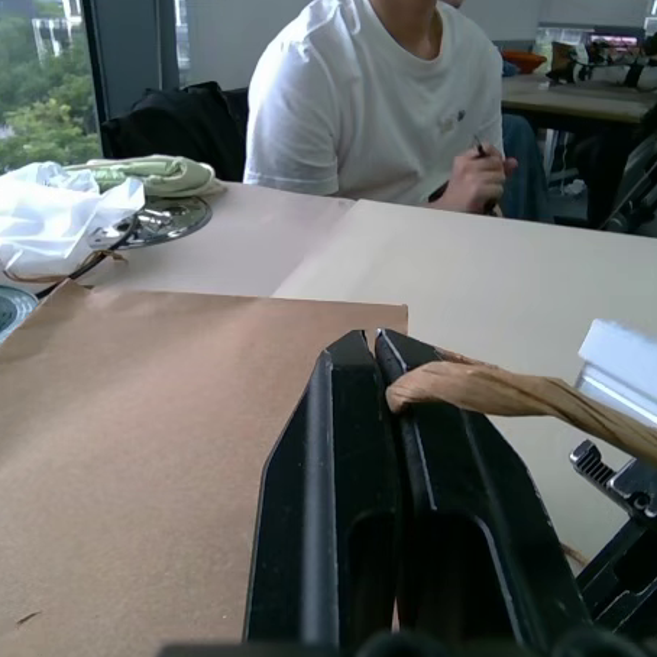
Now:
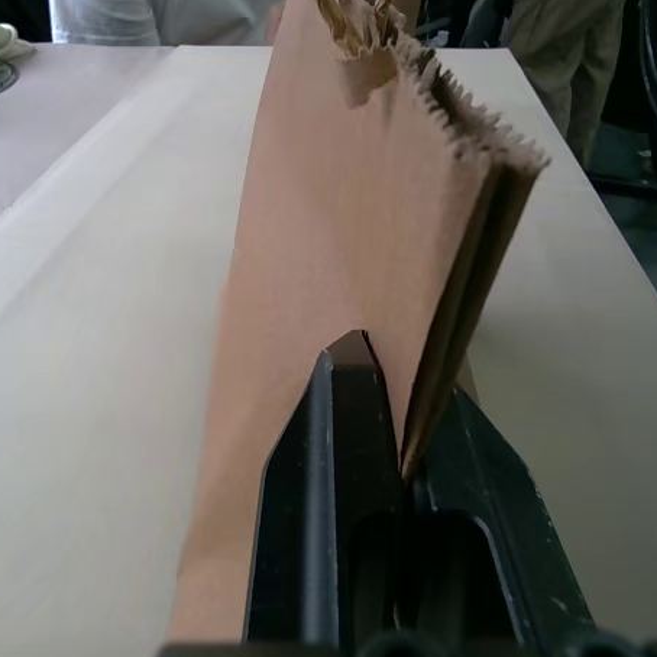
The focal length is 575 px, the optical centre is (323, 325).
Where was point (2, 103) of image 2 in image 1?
[197, 241]
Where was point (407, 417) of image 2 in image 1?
on the gripper
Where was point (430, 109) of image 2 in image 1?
moved
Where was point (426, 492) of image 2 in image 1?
on the gripper
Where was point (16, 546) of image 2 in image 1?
out of view
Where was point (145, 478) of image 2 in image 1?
out of view
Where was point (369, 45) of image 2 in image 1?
moved
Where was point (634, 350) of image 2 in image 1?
out of view
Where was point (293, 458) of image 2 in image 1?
on the gripper
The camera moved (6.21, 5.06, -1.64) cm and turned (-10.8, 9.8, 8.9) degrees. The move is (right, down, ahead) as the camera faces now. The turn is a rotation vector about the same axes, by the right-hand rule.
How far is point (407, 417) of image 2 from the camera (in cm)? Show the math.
Match in image 1: it moves with the camera, so can't triangulate
Depth ≈ 6.5 cm
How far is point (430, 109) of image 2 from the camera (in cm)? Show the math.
Match in image 1: it moved, so can't triangulate
Depth ≈ 6.6 cm
